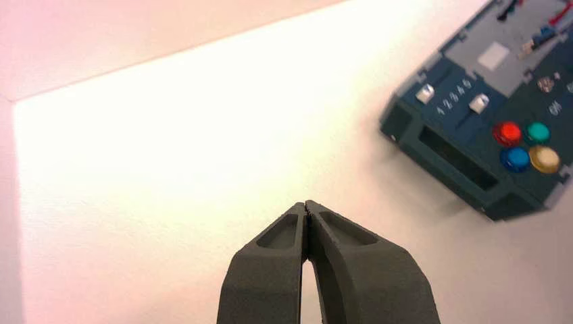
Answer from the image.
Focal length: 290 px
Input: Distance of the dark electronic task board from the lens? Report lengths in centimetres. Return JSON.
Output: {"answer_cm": 36.0}
